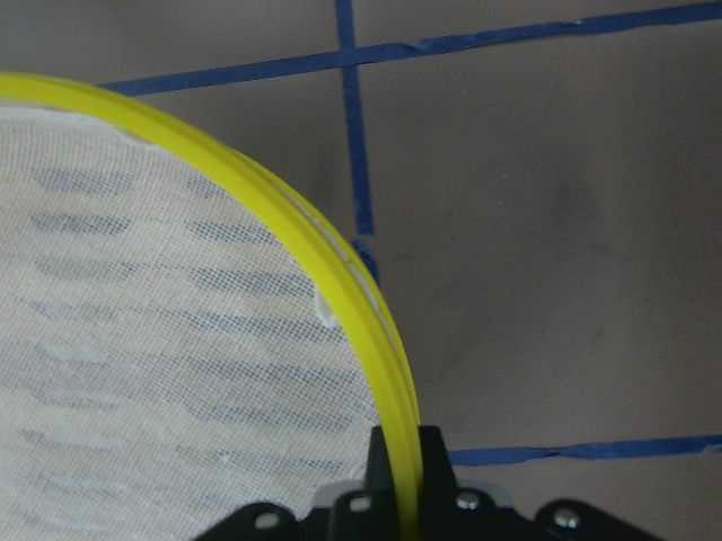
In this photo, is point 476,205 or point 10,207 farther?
point 476,205

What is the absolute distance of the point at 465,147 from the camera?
0.300m

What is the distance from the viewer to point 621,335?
11.52 inches

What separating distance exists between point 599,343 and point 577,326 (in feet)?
0.051

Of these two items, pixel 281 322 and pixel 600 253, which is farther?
pixel 600 253

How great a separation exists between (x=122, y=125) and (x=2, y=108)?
4.9 centimetres

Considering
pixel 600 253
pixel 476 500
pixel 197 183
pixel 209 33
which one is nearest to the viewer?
pixel 476 500

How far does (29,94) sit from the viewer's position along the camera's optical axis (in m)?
0.128

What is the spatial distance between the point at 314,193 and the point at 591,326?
0.176 metres

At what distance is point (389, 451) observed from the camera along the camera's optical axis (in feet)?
0.410

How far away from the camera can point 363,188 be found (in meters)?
0.307

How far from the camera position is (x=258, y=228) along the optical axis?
0.153 metres

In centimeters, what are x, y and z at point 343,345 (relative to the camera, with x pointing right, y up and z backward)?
(-0.6, -2.2, -15.3)

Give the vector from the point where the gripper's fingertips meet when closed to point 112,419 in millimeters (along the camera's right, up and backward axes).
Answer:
(-92, 10, -7)

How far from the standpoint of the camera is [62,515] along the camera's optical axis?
0.561 ft

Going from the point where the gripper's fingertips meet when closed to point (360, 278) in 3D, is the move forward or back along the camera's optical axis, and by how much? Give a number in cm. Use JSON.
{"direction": "back", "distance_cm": 3.2}

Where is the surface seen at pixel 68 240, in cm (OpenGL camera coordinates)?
(-8.9, 0.9, -15.8)

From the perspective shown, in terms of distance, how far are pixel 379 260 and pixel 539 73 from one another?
0.454 ft

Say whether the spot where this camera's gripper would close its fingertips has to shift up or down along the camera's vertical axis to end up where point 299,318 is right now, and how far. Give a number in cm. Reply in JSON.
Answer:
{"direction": "up", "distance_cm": 4.4}

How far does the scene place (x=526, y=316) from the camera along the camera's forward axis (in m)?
0.298

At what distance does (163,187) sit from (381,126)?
177 millimetres

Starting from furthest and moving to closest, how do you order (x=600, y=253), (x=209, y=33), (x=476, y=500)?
(x=209, y=33), (x=600, y=253), (x=476, y=500)

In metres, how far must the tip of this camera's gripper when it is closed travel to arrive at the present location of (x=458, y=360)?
0.149

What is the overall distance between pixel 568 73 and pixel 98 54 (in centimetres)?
27.9

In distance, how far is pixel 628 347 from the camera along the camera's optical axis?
0.292 meters

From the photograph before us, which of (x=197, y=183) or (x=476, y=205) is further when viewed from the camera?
(x=476, y=205)

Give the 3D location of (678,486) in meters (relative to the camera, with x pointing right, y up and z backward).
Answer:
(0.176, -0.121, -0.291)
